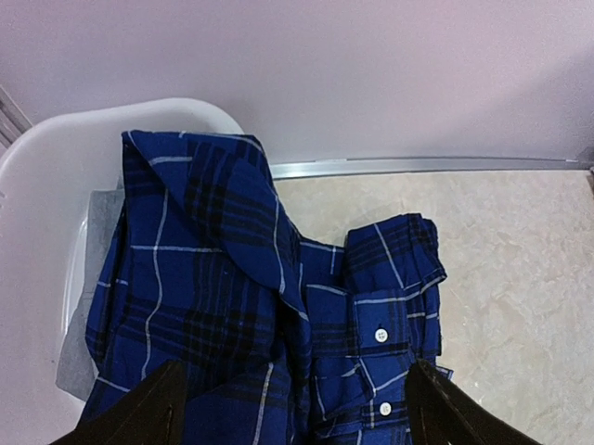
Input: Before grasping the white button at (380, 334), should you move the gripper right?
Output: yes
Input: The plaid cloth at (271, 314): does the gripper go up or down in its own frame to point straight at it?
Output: down
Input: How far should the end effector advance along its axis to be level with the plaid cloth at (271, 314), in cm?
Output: about 9.2 centimeters
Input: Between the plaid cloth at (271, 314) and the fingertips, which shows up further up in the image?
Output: the plaid cloth at (271, 314)
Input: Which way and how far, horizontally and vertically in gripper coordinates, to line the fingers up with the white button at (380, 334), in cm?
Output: 8.0 centimeters right, 12.8 centimeters down
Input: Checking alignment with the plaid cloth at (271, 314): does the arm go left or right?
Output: left
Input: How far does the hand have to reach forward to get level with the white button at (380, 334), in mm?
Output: about 143 millimeters
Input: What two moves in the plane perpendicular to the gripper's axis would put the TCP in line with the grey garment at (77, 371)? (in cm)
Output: 22.4 centimeters left, 16.0 centimeters down
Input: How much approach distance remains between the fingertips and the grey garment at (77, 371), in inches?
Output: about 3.7 inches
